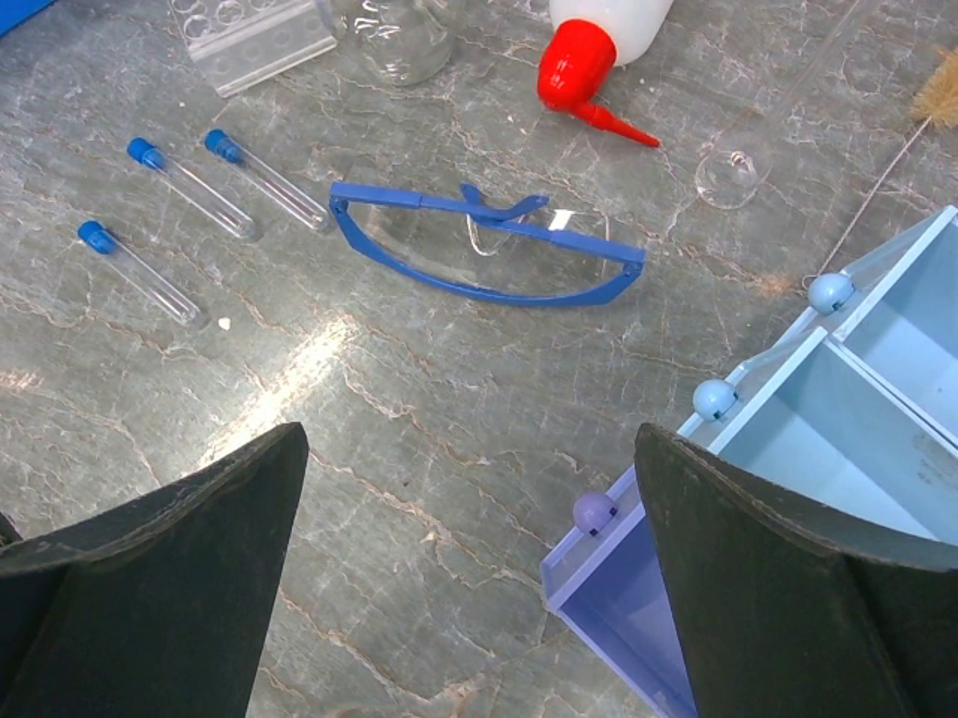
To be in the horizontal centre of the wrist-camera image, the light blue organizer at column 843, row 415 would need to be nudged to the left.
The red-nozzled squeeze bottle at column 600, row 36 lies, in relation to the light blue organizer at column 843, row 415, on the left side of it in the image.
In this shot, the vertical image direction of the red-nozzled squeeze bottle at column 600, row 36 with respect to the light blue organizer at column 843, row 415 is up.
